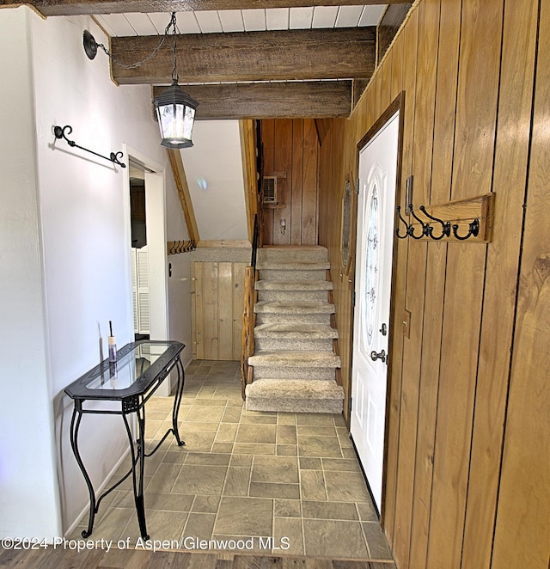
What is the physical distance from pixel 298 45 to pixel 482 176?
67.0 inches

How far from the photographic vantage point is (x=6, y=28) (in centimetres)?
168

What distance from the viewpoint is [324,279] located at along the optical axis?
4539 mm

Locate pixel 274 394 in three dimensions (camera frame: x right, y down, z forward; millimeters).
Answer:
(-4, 1020, 3459)

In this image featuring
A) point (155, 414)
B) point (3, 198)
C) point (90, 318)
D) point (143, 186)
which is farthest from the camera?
point (143, 186)

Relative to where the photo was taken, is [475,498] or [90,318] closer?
[475,498]

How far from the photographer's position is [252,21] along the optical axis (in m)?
2.17

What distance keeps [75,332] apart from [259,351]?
2039mm

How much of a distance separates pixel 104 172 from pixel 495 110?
7.28ft

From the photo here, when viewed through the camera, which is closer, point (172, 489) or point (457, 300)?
point (457, 300)

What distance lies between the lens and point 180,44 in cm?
232

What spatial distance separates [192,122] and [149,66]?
0.54 metres

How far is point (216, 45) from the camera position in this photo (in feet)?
7.57

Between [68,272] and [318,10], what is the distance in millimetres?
1981

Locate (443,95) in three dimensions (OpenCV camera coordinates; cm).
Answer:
(60, -67, 133)

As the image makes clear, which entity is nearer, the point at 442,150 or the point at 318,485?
the point at 442,150

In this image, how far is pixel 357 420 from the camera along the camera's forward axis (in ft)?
9.15

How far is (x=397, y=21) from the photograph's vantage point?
1.91 metres

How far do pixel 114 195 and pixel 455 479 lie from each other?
2.51 m

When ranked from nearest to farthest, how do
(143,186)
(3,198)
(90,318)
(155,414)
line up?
(3,198) → (90,318) → (155,414) → (143,186)

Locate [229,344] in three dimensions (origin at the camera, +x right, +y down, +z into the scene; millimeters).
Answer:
(-631, 820, 5145)

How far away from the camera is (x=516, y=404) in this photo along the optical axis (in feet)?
2.99

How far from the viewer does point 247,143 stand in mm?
3865
